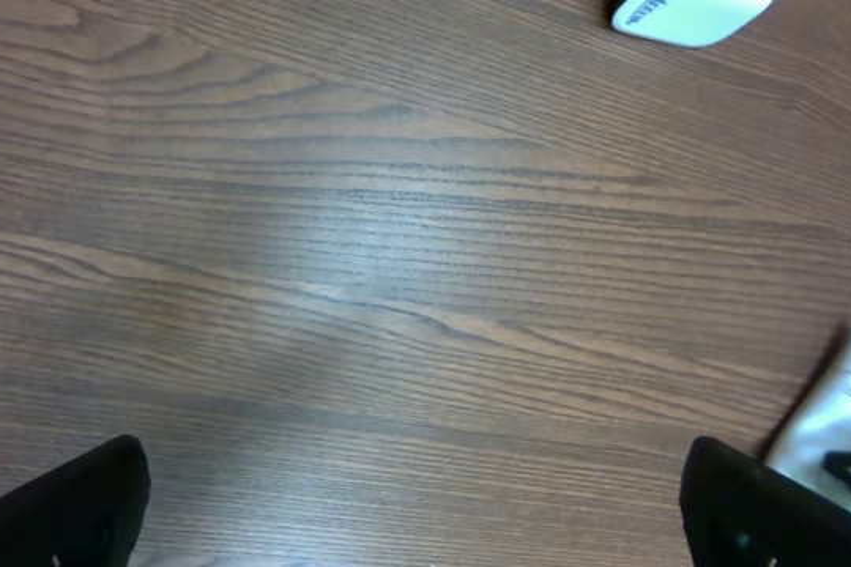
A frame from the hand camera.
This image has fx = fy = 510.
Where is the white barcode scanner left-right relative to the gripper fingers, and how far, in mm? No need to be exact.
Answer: 180 right
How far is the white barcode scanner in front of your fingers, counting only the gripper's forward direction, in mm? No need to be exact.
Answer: 302
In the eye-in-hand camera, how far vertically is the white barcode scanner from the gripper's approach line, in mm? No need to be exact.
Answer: 80 up
